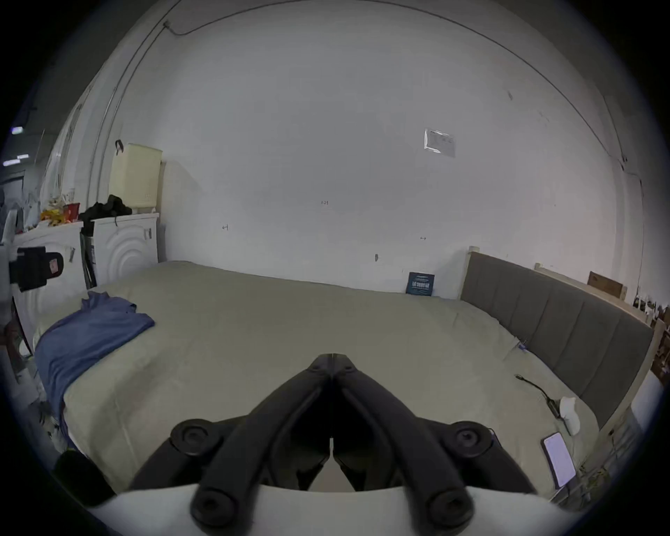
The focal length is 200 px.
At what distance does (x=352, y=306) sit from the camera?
85.0 cm

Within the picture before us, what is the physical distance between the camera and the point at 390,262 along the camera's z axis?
1.15 metres

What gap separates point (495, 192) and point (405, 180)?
687 millimetres

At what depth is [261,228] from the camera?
3.745ft

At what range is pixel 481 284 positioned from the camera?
2.870 ft

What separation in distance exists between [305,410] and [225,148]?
147.2 cm

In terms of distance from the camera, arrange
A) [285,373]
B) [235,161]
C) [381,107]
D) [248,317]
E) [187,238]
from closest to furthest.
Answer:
[285,373]
[248,317]
[381,107]
[235,161]
[187,238]

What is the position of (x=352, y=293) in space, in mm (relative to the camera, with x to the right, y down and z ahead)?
(92, 130, 1016)

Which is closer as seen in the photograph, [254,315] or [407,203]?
[254,315]

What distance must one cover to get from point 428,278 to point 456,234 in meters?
0.34

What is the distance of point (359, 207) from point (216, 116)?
4.061 ft

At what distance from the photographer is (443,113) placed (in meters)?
0.91

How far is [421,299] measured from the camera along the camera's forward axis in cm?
101.1

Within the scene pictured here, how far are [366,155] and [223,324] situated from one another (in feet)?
3.59

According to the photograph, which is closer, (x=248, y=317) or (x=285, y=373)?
(x=285, y=373)

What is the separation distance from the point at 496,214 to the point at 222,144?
192.2cm

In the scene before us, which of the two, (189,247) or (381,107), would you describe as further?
(189,247)

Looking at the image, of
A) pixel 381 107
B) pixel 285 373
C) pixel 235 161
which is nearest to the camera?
pixel 285 373

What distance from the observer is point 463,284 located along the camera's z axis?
106.9 cm

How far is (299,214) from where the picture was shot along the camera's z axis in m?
1.11

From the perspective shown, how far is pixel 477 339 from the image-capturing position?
581 millimetres

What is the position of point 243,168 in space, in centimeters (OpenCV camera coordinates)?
(-57.7, -62.7, 106.1)

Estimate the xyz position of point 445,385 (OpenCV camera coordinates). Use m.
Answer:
(0.283, 0.299, 0.400)
